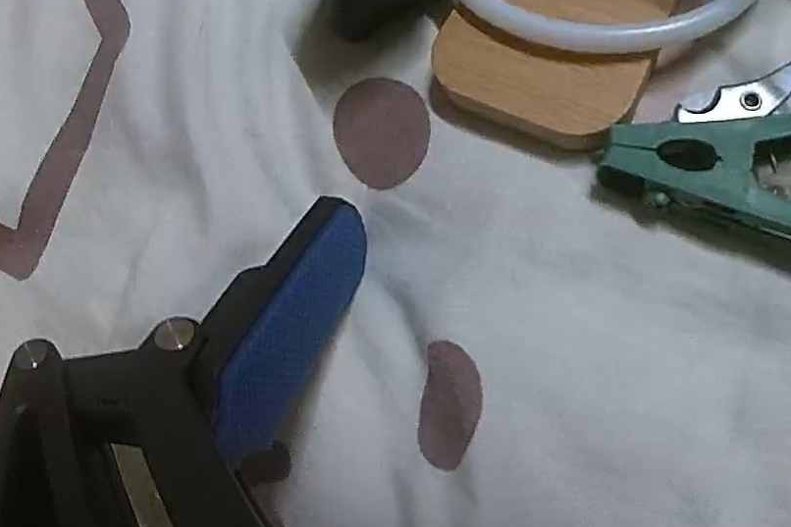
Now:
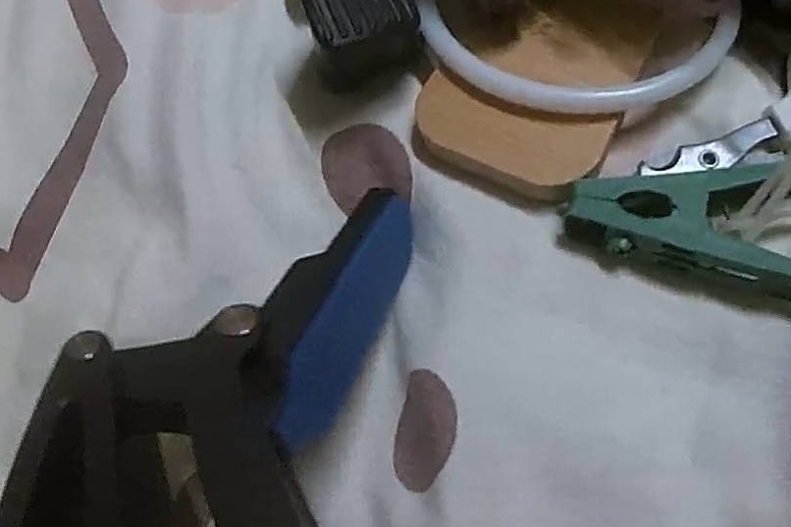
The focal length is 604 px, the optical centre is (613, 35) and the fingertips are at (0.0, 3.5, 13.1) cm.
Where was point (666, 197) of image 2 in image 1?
[708, 147]
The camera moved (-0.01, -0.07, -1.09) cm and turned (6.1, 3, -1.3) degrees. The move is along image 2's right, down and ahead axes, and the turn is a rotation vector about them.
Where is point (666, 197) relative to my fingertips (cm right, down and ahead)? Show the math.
In image 1: (708, 147)
Lens distortion: too large to triangulate
Depth: about 11.3 cm
Right of the camera = (x - centre x) * depth / focal length = (666 - 613) * 11.3 / 604 = 1.0 cm
Down from the camera = (y - centre y) * depth / focal length = (197 - 35) * 11.3 / 604 = 3.0 cm
Offset = (right, down, depth) - fingertips = (1.0, 3.0, 11.3) - (0.0, 3.5, 13.1) = (1.0, -0.5, -1.8) cm
Would the fingertips close on that exact spot? yes
